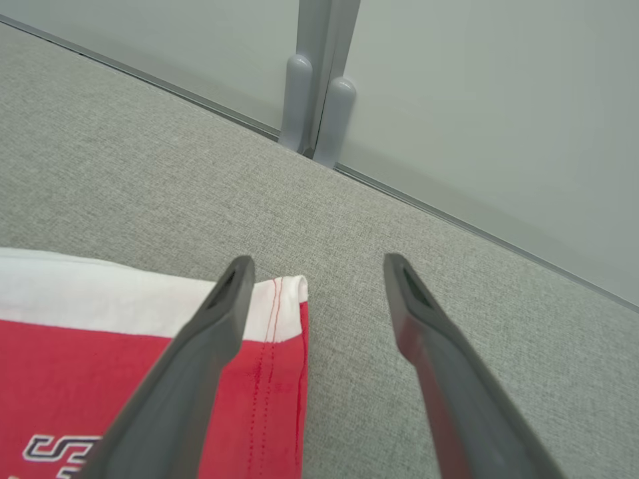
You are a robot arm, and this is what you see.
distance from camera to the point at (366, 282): 7.5in
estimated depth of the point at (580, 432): 6.7in
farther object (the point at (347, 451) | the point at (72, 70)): the point at (72, 70)
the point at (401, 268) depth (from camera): 4.0in
